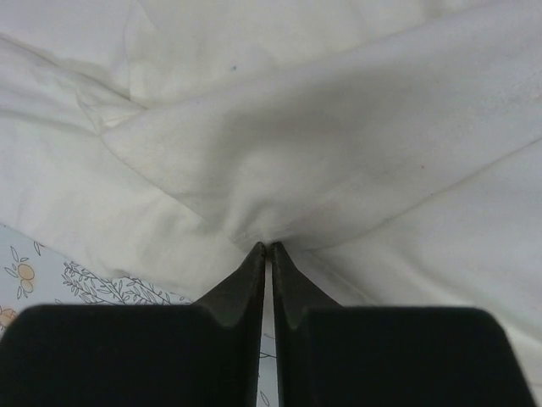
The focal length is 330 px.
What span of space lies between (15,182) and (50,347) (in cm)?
20.1

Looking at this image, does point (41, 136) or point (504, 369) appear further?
point (41, 136)

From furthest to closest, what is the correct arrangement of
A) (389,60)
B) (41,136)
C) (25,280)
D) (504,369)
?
(25,280)
(41,136)
(389,60)
(504,369)

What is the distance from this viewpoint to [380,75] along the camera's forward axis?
12.5 centimetres

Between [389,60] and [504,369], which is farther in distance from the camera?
[389,60]

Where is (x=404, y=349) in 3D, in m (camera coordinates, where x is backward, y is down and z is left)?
(-0.031, 0.013, -0.013)

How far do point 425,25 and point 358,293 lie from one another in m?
0.114

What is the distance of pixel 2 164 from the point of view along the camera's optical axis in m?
0.186

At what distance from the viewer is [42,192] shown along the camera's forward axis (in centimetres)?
18.4

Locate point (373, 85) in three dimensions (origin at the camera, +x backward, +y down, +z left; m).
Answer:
(-0.127, -0.047, -0.039)

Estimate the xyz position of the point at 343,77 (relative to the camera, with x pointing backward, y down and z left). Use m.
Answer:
(-0.128, -0.050, -0.028)

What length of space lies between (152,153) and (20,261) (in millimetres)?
128

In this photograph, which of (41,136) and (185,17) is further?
(41,136)

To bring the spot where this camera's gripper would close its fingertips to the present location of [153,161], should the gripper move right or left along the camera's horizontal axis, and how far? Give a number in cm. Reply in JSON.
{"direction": "left", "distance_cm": 5.2}

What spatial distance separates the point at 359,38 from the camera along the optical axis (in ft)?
0.420

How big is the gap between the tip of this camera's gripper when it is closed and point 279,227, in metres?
0.011

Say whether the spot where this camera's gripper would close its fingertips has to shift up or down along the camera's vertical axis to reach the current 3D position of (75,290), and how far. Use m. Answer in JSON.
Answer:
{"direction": "down", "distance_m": 0.030}

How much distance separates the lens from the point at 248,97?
0.137 meters

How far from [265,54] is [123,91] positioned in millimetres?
73

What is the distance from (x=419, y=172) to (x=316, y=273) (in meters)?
0.065

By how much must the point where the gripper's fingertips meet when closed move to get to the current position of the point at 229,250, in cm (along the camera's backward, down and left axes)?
(-1.4, 0.2, 1.9)

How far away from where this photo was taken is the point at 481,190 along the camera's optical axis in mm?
131

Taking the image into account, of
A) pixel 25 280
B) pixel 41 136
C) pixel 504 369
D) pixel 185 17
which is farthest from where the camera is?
pixel 25 280

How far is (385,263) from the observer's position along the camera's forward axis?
0.487 ft

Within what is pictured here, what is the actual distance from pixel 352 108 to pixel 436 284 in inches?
3.29

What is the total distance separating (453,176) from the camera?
130mm

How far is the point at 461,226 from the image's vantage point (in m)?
0.136
